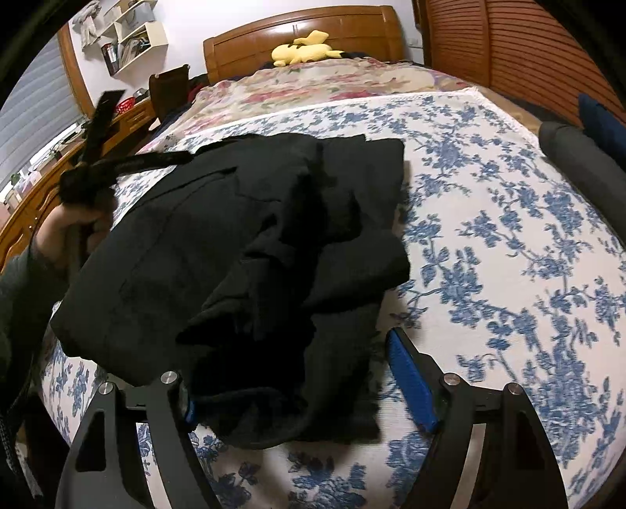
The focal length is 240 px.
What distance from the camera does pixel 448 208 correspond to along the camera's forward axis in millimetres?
185

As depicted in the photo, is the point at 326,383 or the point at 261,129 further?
the point at 261,129

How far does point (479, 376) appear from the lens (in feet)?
0.312

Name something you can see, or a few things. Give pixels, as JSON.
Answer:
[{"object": "blue-flowered bedspread", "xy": [509, 243]}, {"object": "crumpled black garment", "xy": [250, 243]}]

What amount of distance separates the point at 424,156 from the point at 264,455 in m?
0.313

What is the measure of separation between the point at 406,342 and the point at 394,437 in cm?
4.9

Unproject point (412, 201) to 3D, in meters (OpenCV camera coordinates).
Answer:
(0.091, -0.054, 0.199)

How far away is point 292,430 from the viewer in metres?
0.081

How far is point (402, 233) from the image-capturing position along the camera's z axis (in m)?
0.177

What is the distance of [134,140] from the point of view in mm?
1279

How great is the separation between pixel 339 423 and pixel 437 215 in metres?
0.171

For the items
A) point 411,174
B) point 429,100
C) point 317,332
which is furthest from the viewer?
point 429,100

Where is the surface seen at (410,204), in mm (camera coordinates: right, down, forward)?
(87, -50, 197)

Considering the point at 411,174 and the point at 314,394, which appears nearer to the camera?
the point at 314,394

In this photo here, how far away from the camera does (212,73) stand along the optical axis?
127.8cm

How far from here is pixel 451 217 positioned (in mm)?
177

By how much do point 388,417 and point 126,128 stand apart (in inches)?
80.23

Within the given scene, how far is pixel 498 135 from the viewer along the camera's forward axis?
0.842 feet
